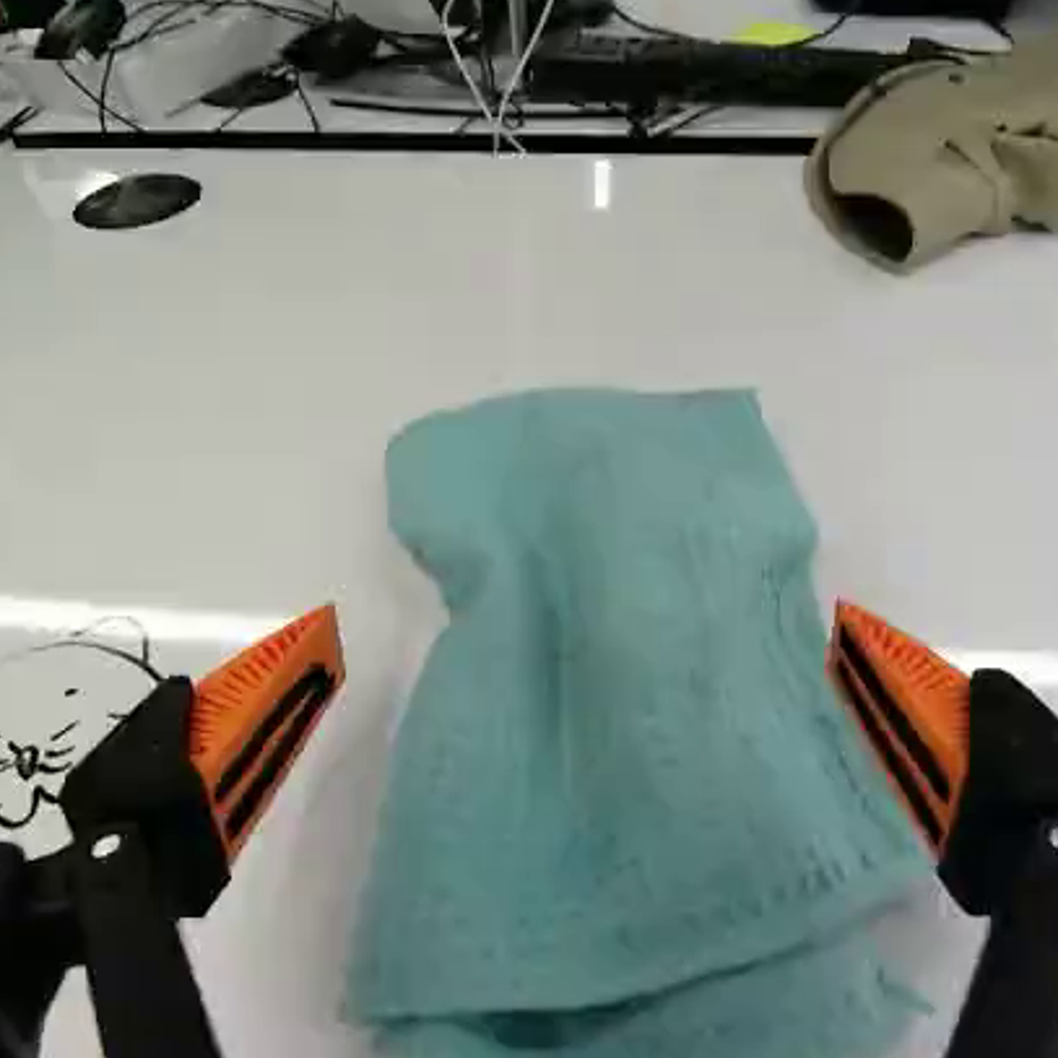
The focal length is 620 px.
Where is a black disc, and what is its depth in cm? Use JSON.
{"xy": [141, 198], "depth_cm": 46.7}
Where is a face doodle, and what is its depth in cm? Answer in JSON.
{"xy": [29, 708], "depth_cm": 21.7}
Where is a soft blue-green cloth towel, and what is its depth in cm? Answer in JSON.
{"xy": [643, 843], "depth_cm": 16.1}
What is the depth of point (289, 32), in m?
0.634
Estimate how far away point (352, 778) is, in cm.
20.3
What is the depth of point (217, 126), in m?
0.544
